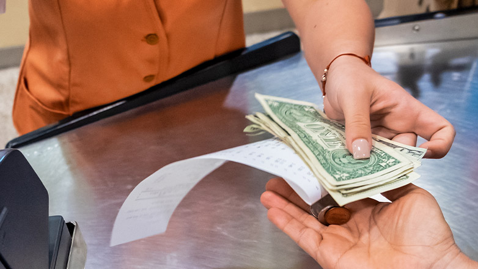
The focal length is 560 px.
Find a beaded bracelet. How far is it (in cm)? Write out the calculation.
Location: (327, 68)
Edges: (320, 80), (367, 55)
Size in the image = sqrt((367 - 320)**2 + (80 - 55)**2) = 53 px
Actual size ~ 5.3 cm
Depth = focal length * actual size / size in the image = 560 * 5.3 / 53 = 56.0 cm
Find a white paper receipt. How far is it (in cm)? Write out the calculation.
Location: (191, 171)
Edges: (119, 211), (299, 158)
Size in the image = sqrt((299 - 119)**2 + (211 - 158)**2) = 188 px
Actual size ~ 15.5 cm
Depth = focal length * actual size / size in the image = 560 * 15.5 / 188 = 46.2 cm
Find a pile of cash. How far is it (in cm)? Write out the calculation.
Location: (335, 151)
Edges: (247, 115), (406, 184)
Size in the image = sqrt((406 - 247)**2 + (184 - 115)**2) = 173 px
Actual size ~ 15.0 cm
Depth = focal length * actual size / size in the image = 560 * 15.0 / 173 = 48.6 cm
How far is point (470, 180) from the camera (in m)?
0.487
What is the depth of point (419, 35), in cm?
73.7
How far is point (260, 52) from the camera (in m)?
0.730
